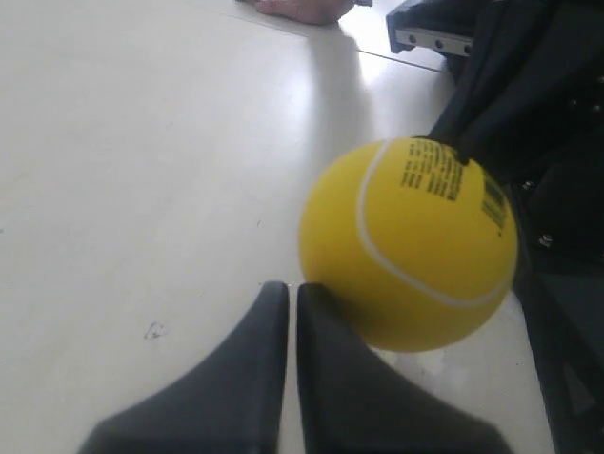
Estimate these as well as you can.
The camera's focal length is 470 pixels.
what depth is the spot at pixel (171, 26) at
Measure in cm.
59.4 cm
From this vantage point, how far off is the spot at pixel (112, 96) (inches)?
17.2 in
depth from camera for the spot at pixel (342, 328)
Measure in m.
0.093 m
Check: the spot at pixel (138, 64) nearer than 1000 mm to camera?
yes
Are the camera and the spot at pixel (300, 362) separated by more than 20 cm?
no
